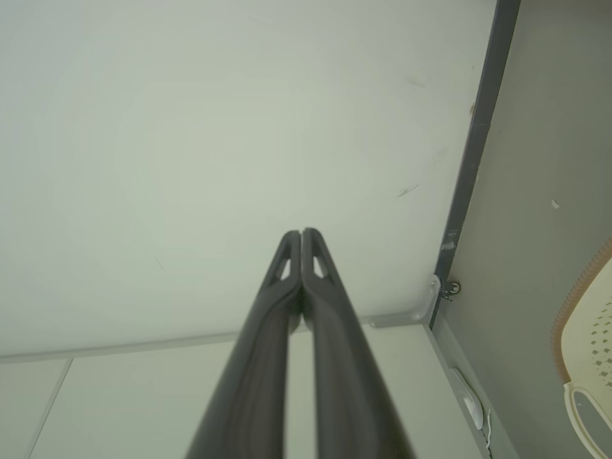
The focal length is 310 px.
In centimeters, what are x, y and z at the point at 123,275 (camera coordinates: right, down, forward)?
(-49.8, 12.6, 83.1)

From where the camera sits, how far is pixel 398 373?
3.025 ft

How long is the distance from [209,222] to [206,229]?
21 mm

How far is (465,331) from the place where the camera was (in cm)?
93.9

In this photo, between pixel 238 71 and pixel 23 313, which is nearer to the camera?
pixel 238 71

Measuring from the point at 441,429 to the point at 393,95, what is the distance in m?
0.803

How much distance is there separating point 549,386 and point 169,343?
99.6 centimetres

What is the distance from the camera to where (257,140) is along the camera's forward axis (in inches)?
26.09

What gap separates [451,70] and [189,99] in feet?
1.679

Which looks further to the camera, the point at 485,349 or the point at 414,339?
the point at 414,339

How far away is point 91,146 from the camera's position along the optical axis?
61.1 centimetres

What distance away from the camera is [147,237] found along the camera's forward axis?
2.520ft

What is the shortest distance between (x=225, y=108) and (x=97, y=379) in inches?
34.41

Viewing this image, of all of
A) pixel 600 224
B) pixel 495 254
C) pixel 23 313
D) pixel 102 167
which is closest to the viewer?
pixel 600 224

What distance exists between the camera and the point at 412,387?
0.890 meters

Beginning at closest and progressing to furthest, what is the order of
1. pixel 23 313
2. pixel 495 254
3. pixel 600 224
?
pixel 600 224 → pixel 495 254 → pixel 23 313

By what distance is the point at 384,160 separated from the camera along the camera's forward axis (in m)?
0.733

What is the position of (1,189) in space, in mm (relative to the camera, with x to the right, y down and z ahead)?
(-662, -88, 631)

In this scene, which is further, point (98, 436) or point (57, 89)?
point (98, 436)

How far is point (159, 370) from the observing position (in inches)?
36.41

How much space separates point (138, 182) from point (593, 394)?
0.835 meters

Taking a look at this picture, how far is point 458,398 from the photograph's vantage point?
33.98 inches

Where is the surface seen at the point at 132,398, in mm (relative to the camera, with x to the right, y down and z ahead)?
(-488, 479, 857)
